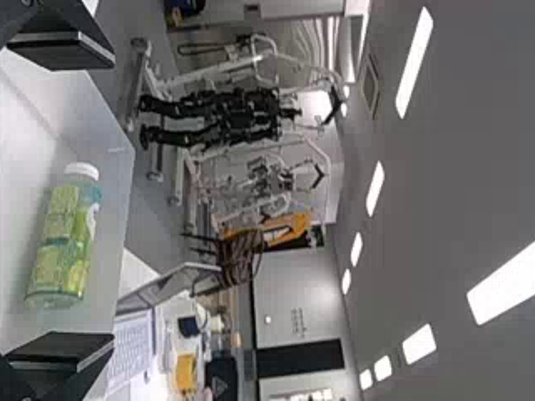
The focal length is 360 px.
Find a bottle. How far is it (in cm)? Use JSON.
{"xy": [61, 269], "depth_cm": 39.6}
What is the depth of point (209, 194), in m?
4.642
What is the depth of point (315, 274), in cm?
832.4
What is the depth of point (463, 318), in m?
3.234
